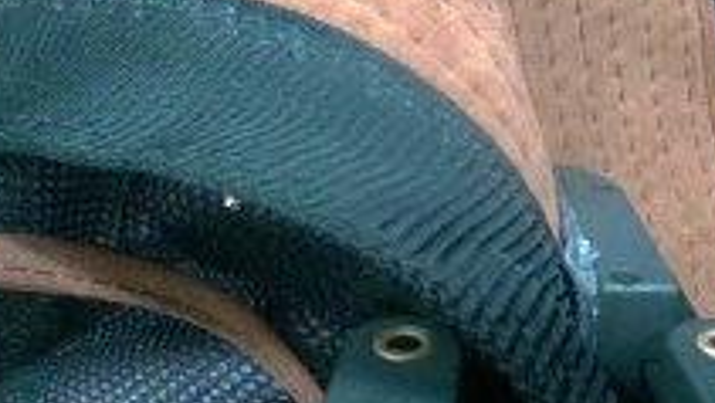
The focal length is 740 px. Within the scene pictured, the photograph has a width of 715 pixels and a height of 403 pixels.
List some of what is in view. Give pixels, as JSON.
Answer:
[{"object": "hat", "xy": [293, 147]}]

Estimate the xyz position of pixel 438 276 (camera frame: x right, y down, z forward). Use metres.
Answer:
(0.008, 0.007, 0.068)

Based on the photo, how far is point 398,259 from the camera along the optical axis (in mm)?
68

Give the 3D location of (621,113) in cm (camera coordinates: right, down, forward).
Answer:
(5.7, -1.9, 15.3)

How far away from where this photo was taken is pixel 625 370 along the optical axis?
0.251 ft

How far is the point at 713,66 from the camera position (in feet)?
0.487

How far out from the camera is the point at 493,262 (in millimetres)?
71

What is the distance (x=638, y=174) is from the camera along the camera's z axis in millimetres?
155

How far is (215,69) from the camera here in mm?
81

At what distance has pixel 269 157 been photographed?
0.239ft

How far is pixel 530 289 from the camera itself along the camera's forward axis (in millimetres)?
71
